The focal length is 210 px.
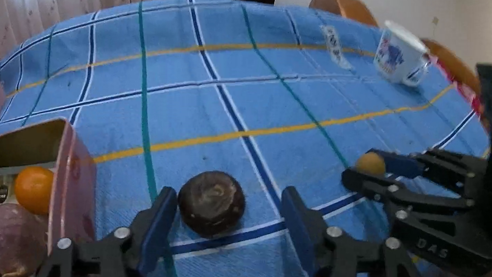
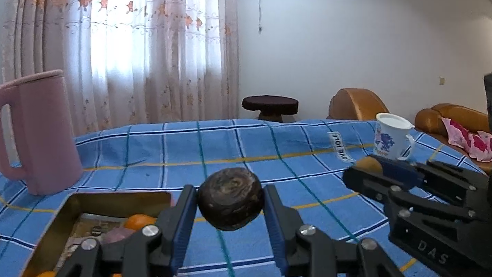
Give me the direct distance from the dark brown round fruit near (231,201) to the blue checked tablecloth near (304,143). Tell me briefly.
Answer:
roughly 37.3cm
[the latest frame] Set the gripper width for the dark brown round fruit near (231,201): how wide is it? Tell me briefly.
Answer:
Something like 3.7cm.
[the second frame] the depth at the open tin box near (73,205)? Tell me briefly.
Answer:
The camera is 21.0cm from the open tin box near (73,205).
